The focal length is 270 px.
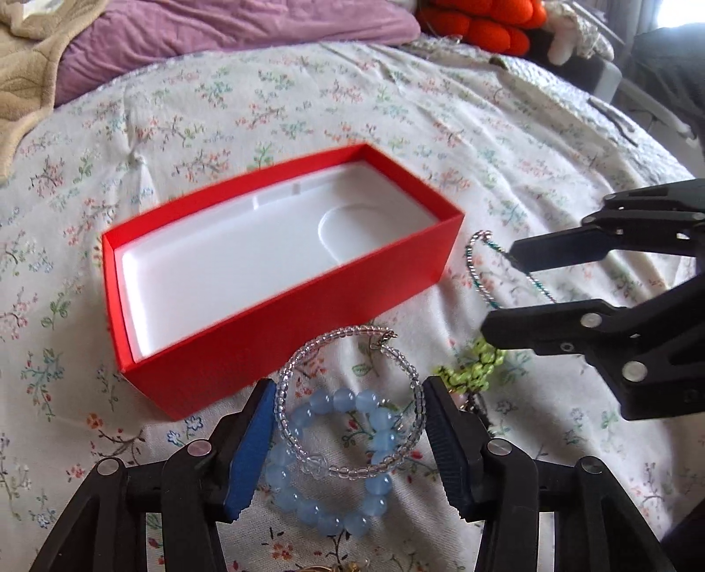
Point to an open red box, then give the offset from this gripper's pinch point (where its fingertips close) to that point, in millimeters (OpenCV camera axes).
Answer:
(282, 317), offset (-29, -26, 2)

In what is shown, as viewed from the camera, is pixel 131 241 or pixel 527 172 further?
pixel 527 172

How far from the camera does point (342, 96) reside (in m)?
0.356

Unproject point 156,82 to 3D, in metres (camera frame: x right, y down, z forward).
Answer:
(-0.266, -0.287, 0.303)

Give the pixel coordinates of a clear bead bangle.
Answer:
[287,374]

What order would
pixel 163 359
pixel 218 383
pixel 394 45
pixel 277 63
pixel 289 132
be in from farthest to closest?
1. pixel 394 45
2. pixel 277 63
3. pixel 289 132
4. pixel 218 383
5. pixel 163 359

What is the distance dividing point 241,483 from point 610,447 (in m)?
0.207

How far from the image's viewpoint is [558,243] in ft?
0.449

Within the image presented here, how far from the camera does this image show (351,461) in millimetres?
140

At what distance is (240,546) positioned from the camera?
0.106 meters

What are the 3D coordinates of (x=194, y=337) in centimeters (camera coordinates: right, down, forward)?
(-5.8, 1.5, 10.8)

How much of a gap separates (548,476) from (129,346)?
0.158 meters

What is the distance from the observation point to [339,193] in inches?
7.75

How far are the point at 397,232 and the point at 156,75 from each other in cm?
44.7

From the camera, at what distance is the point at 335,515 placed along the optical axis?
123mm

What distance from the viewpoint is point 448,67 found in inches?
17.58

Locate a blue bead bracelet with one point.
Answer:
[326,518]

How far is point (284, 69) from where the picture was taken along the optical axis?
353 mm

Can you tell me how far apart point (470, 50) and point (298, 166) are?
689 mm

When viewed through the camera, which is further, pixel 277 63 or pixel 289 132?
pixel 277 63
